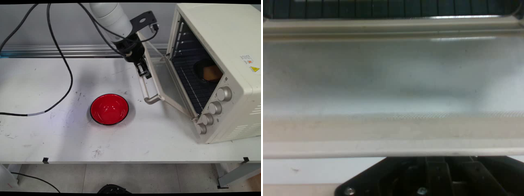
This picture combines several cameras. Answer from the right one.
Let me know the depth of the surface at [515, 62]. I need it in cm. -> 39.3 centimeters
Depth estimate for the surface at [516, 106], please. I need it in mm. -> 378 millimeters
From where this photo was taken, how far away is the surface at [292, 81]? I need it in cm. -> 38.7 centimeters
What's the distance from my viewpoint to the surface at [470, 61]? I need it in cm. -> 39.3 centimeters
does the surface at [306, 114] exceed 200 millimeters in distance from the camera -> Yes
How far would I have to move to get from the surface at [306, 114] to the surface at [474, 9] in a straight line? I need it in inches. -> 11.5 inches
